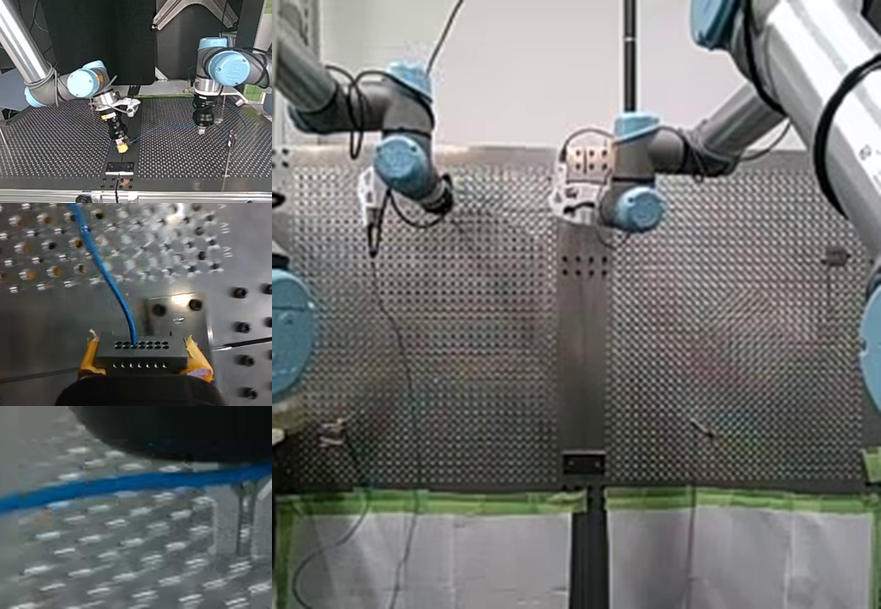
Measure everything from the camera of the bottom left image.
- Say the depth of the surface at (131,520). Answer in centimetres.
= 30.6
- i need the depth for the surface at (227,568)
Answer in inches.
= 11.2
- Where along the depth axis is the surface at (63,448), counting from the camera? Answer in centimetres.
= 34.3
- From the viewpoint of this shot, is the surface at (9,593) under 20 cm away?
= No
